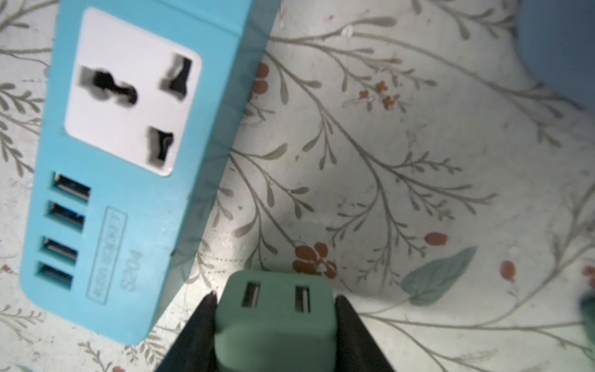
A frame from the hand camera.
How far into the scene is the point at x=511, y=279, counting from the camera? The depth is 4.4 inches.
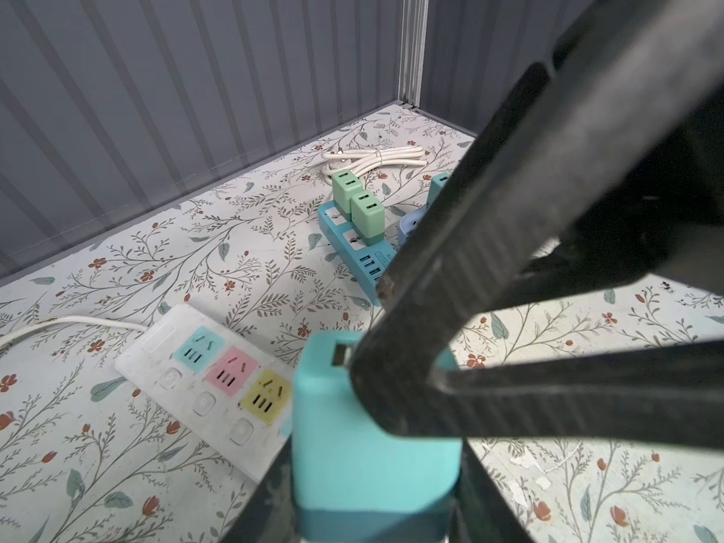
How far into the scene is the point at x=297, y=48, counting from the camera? The depth is 20.6 inches.
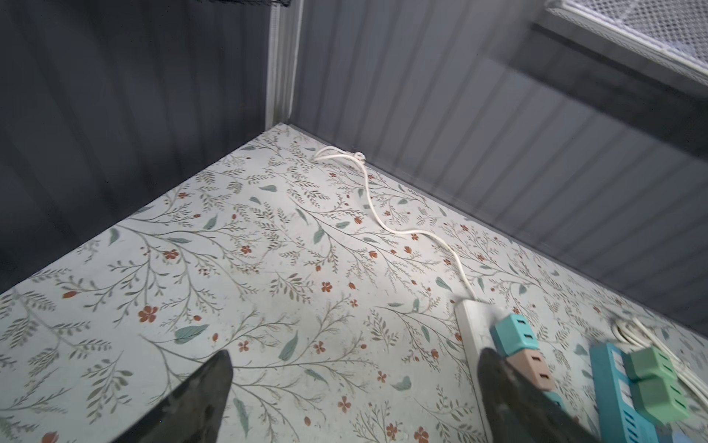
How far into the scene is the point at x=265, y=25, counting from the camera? The depth is 19.4 inches.
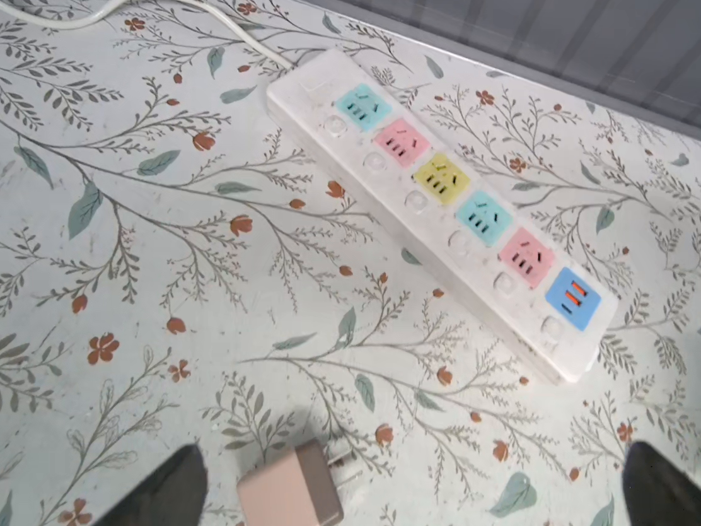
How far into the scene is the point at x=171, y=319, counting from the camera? The depth is 11.4 inches.
